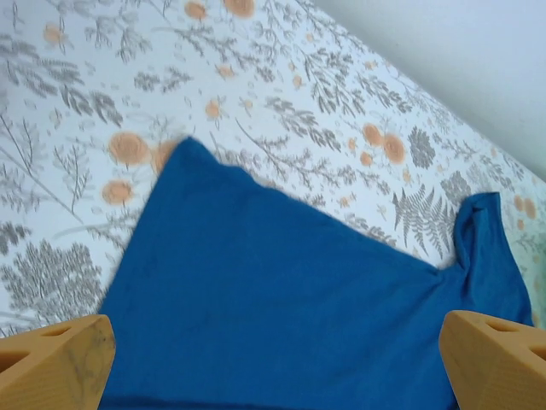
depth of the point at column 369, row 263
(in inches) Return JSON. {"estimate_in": 15.1}
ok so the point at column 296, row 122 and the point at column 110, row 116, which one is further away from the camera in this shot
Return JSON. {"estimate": "point at column 296, row 122"}
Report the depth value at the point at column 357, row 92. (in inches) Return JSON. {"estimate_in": 17.1}
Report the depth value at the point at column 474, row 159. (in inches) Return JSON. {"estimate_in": 21.5}
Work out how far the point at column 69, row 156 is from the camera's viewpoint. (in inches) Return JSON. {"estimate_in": 10.1}
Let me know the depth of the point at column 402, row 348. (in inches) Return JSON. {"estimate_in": 15.1}
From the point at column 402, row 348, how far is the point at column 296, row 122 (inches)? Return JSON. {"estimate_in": 11.2}
